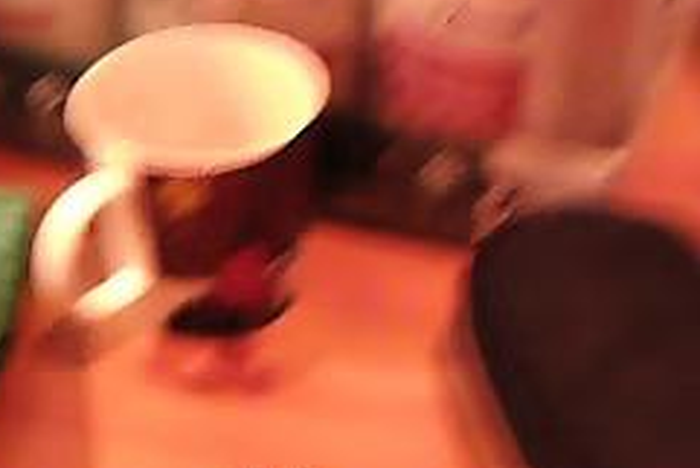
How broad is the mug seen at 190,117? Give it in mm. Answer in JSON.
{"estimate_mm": 78}
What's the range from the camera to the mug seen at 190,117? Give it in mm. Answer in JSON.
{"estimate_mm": 454}
